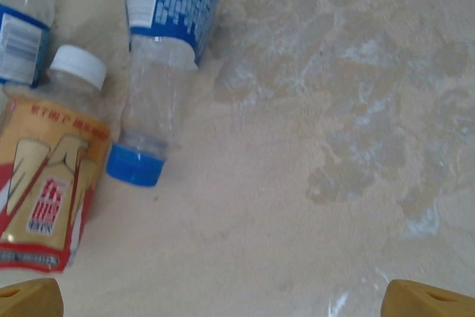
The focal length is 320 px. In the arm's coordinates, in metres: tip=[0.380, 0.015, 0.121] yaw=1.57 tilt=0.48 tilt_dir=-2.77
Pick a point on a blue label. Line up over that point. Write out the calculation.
Blue label: pixel (3, 43)
Spot straight below the gripper: (255, 228)
Error right in the image ≈ -0.133 m
Error up in the image ≈ 0.106 m
Image right, in the arm's axes = (cos(yaw), sin(yaw)) = (cos(1.57), sin(1.57)) = (0.001, 1.000)
Image up, in the arm's axes = (-sin(yaw), cos(yaw)) = (-1.000, 0.001)
Move = error right × image right + error up × image up = -0.133 × (0.001, 1.000) + 0.106 × (-1.000, 0.001) = (-0.106, -0.133) m
Goal = tip + move = (0.380, 0.015) + (-0.106, -0.133) = (0.274, -0.118) m
Distance to move = √((-0.106)² + (-0.133)²) = 0.170 m
Already lined up (within 0.02 m)? 0.170 ≥ 0.02, so no
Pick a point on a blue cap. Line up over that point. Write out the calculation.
Blue cap: pixel (133, 167)
Spot straight below the gripper: (255, 228)
Error right in the image ≈ -0.061 m
Error up in the image ≈ 0.038 m
Image right, in the arm's axes = (cos(yaw), sin(yaw)) = (cos(1.57), sin(1.57)) = (0.001, 1.000)
Image up, in the arm's axes = (-sin(yaw), cos(yaw)) = (-1.000, 0.001)
Move = error right × image right + error up × image up = -0.061 × (0.001, 1.000) + 0.038 × (-1.000, 0.001) = (-0.038, -0.061) m
Goal = tip + move = (0.380, 0.015) + (-0.038, -0.061) = (0.342, -0.046) m
Distance to move = √((-0.038)² + (-0.061)²) = 0.072 m
Already lined up (within 0.02 m)? 0.072 ≥ 0.02, so no
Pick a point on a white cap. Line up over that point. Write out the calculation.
White cap: pixel (72, 61)
Spot straight below the gripper: (255, 228)
Error right in the image ≈ -0.102 m
Error up in the image ≈ 0.099 m
Image right, in the arm's axes = (cos(yaw), sin(yaw)) = (cos(1.57), sin(1.57)) = (0.001, 1.000)
Image up, in the arm's axes = (-sin(yaw), cos(yaw)) = (-1.000, 0.001)
Move = error right × image right + error up × image up = -0.102 × (0.001, 1.000) + 0.099 × (-1.000, 0.001) = (-0.099, -0.102) m
Goal = tip + move = (0.380, 0.015) + (-0.099, -0.102) = (0.281, -0.087) m
Distance to move = √((-0.099)² + (-0.102)²) = 0.142 m
Already lined up (within 0.02 m)? 0.142 ≥ 0.02, so no
